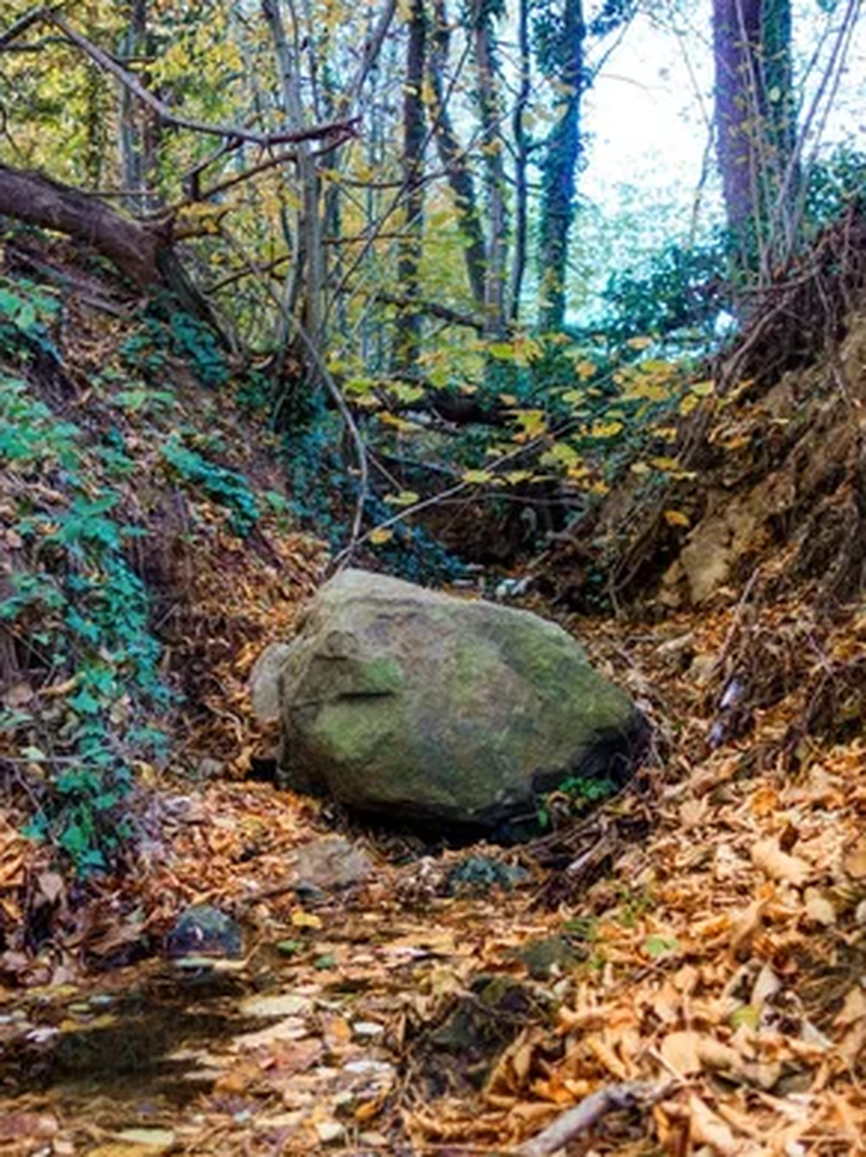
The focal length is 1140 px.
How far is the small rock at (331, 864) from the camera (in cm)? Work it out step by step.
Edge pixels: (292, 868), (372, 868)
Actual span ≈ 29.0 cm
Span in pixels = 372 − 292 = 80 px
Distance = focal length × actual span / span in pixels = 1140 × 29.0 / 80 = 413.2 cm
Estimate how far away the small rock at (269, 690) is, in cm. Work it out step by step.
Edge pixels: (276, 643), (263, 727)
Actual span ≈ 39.1 cm
Span in pixels = √((276 − 263)² + (727 − 643)²) = 85 px
Distance = focal length × actual span / span in pixels = 1140 × 39.1 / 85 = 524.4 cm
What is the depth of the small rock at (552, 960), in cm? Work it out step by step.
Edge pixels: (525, 970), (579, 943)
Actual span ≈ 14.1 cm
Span in pixels = √((579 − 525)² + (970 − 943)²) = 60 px
Distance = focal length × actual span / span in pixels = 1140 × 14.1 / 60 = 267.9 cm
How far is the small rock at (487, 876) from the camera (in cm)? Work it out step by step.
Edge pixels: (447, 875), (526, 874)
Actual span ≈ 27.6 cm
Span in pixels = √((526 − 447)² + (875 − 874)²) = 79 px
Distance = focal length × actual span / span in pixels = 1140 × 27.6 / 79 = 398.3 cm
